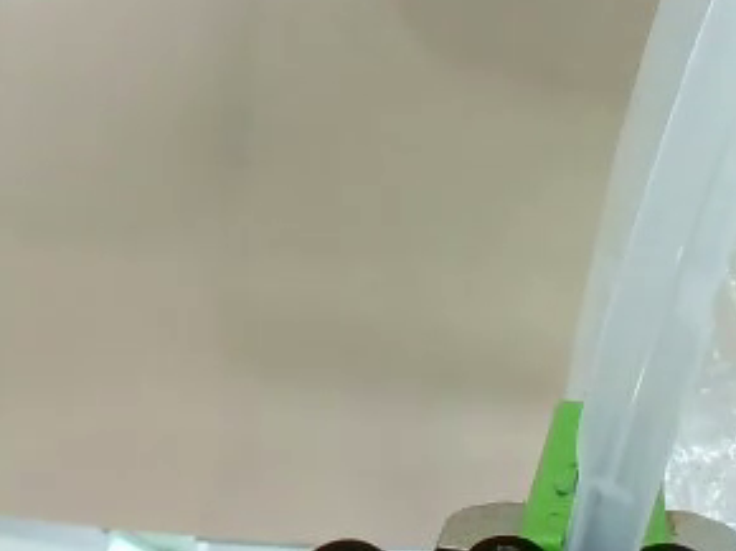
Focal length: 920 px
Relative to the camera, the spot at (569,184) sits at a depth of 31.7 centimeters.
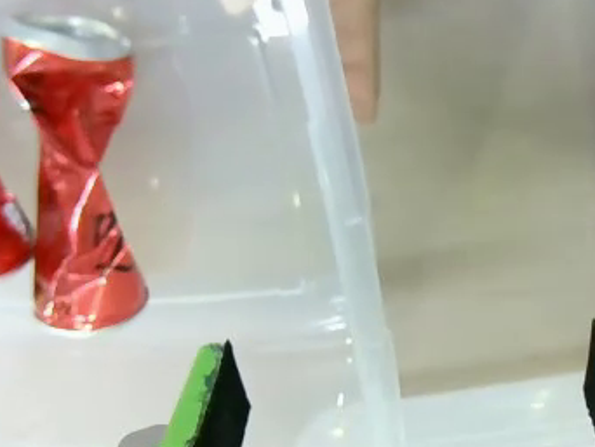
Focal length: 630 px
Relative to the camera, the spot at (237,204) sits at a depth of 36.0 centimeters.
